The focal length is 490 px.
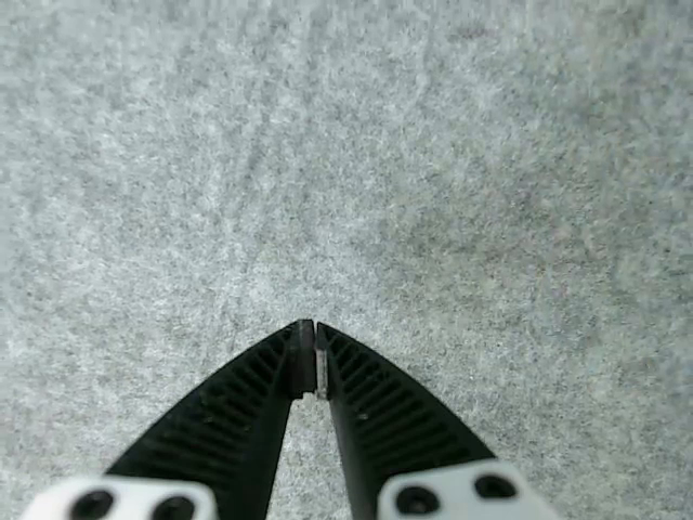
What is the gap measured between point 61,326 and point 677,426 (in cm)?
22.4

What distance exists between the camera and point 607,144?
152 millimetres

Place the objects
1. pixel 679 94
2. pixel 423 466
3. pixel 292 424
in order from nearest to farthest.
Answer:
pixel 423 466, pixel 679 94, pixel 292 424

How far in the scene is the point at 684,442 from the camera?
17.9 centimetres

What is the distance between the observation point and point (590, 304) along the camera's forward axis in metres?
0.167

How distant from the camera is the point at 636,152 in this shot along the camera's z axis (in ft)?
0.501

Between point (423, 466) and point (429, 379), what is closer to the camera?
point (423, 466)

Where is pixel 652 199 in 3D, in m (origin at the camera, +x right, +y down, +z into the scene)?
(0.101, -0.017, 0.156)

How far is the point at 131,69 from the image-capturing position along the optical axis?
0.497ft

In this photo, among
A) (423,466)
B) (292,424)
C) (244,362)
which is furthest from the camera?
(292,424)

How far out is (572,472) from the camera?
184 mm

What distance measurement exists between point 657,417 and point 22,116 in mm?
239

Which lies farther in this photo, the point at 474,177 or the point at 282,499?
the point at 282,499

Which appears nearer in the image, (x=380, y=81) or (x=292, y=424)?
(x=380, y=81)

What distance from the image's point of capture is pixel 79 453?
190 millimetres

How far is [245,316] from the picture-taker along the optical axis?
0.172 m

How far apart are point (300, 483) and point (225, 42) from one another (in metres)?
0.157

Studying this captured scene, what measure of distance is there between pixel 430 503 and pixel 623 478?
15.3 cm

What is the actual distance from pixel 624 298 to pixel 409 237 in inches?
2.95

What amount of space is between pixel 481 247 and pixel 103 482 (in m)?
0.127

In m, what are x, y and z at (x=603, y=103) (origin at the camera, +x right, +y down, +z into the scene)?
(0.081, -0.046, 0.149)

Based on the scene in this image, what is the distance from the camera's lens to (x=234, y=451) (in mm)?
85

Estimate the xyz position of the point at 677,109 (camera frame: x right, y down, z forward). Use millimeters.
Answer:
(104, -44, 149)
